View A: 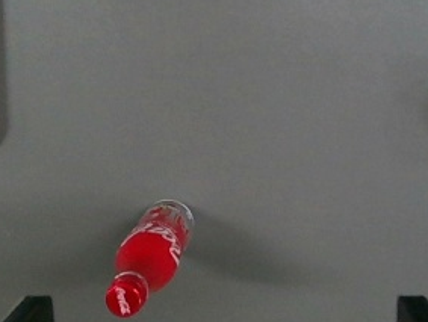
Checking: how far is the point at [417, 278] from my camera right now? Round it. approx. 61 centimeters
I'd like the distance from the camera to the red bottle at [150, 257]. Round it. approx. 49 centimeters
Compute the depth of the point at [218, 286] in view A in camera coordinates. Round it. approx. 63 centimeters
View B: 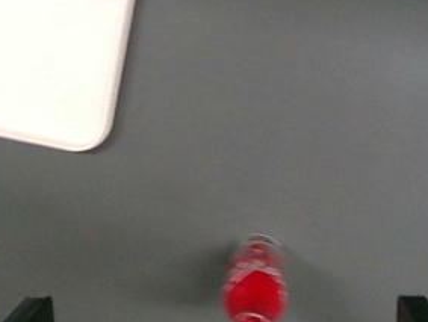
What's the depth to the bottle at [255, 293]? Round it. approx. 49 centimeters
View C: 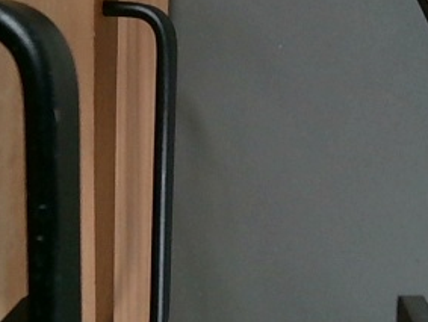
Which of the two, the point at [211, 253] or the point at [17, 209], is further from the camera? the point at [211, 253]
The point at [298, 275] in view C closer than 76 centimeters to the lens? yes
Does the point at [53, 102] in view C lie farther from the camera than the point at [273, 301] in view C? no
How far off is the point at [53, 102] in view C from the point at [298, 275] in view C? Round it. approx. 32 centimeters
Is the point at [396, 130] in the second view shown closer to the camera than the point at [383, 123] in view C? no
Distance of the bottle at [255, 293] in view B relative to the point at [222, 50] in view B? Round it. approx. 24 centimeters
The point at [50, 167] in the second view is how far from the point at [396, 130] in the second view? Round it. approx. 36 centimeters
